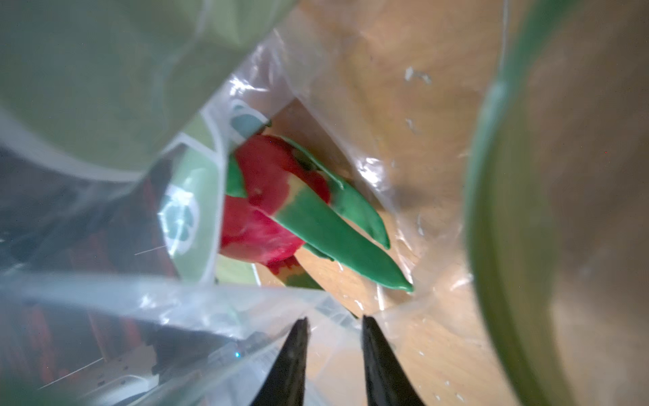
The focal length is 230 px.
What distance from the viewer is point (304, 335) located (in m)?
0.088

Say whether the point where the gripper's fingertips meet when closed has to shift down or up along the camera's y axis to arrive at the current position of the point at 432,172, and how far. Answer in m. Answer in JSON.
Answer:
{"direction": "up", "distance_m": 0.065}

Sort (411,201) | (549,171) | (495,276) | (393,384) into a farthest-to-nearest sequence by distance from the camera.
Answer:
1. (411,201)
2. (495,276)
3. (549,171)
4. (393,384)

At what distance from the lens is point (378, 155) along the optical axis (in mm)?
143

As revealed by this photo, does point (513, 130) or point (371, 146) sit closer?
point (513, 130)

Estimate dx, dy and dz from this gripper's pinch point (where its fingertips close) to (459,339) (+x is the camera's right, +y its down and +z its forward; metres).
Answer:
(0.073, 0.022, 0.033)

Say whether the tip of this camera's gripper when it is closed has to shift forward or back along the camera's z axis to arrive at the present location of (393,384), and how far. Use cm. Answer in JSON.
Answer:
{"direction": "back", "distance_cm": 3.3}

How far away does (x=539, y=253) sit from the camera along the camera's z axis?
9.4cm

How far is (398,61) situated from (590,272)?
0.387 ft

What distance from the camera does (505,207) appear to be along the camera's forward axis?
0.100m

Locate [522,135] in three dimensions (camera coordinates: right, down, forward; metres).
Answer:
(0.078, -0.024, 0.091)

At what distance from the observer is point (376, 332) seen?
8.2 centimetres

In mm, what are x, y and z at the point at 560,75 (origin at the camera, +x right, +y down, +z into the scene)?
(82, -41, 80)

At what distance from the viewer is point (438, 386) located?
0.144 meters

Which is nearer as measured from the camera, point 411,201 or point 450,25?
point 450,25

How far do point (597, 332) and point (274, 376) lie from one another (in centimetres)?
12.0

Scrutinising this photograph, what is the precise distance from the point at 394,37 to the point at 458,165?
7.2 cm

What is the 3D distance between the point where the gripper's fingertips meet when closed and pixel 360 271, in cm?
4.5

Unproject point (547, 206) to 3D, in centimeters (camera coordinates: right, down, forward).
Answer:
(8.6, 0.2, 9.0)

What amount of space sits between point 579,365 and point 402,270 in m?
0.080

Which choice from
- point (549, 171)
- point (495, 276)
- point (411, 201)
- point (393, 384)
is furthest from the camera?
point (411, 201)

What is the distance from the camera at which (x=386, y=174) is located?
14.1 centimetres

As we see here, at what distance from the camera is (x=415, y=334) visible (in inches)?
5.90

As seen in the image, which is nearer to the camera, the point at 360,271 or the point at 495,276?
the point at 495,276

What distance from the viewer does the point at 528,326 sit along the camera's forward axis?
0.334 ft

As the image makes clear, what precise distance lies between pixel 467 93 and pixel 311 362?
0.899ft

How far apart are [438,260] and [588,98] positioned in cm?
8.5
